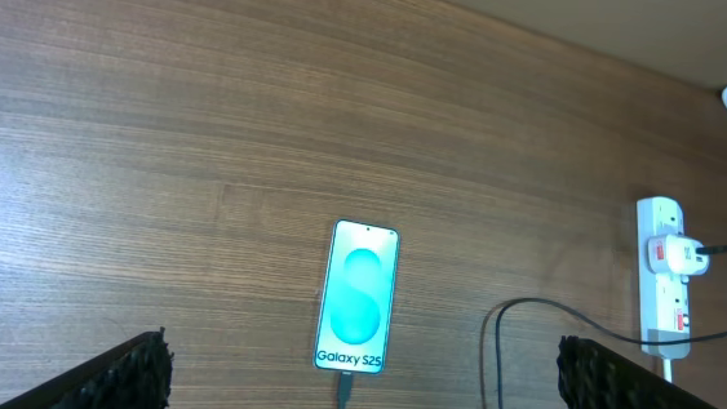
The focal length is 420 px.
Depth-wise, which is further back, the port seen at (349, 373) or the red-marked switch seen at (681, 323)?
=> the red-marked switch
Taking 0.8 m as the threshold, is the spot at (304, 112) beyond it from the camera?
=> no
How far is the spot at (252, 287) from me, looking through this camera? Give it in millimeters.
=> approximately 400 mm
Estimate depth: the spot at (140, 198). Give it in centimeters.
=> approximately 38.8 cm
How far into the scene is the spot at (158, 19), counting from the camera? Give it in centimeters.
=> approximately 42.7 cm
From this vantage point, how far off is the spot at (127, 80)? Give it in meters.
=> approximately 0.406 m
